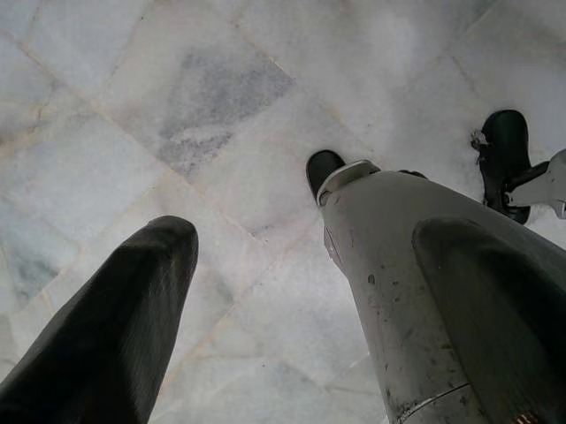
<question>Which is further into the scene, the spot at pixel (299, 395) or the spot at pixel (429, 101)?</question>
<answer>The spot at pixel (299, 395), I'd say.</answer>
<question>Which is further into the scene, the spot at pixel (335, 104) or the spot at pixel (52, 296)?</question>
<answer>The spot at pixel (52, 296), I'd say.</answer>
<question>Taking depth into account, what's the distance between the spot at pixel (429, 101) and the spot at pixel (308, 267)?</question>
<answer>Close to 34.3 cm.</answer>
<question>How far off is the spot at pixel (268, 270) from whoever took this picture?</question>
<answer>Approximately 64.6 cm.</answer>
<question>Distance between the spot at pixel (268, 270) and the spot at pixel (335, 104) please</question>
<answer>Around 30.8 cm, point to point.</answer>
